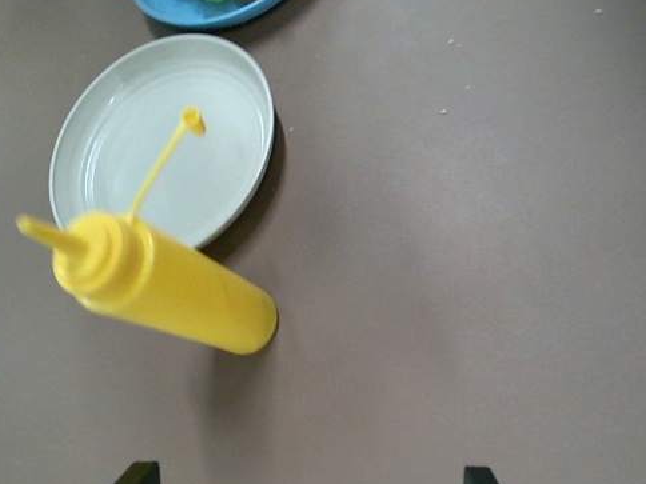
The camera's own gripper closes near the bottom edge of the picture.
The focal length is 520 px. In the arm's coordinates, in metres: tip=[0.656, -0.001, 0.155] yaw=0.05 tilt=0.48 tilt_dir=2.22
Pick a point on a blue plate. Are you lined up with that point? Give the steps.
Blue plate: at (167, 6)
Where the gripper would land: (403, 455)
Error right in the picture ≈ -0.188 m
Error up in the picture ≈ 0.372 m
Picture right, in the arm's axes = (cos(yaw), sin(yaw)) = (cos(0.05), sin(0.05)) = (0.999, 0.050)
Picture up, in the arm's axes = (-sin(yaw), cos(yaw)) = (-0.050, 0.999)
Move = error right × picture right + error up × picture up = -0.188 × (0.999, 0.050) + 0.372 × (-0.050, 0.999) = (-0.206, 0.362) m
Goal = tip + move = (0.656, -0.001) + (-0.206, 0.362) = (0.450, 0.361) m
Length of the move = √((-0.206)² + 0.362²) = 0.417 m
Lined up (within 0.02 m)? 0.417 ≥ 0.02, so no
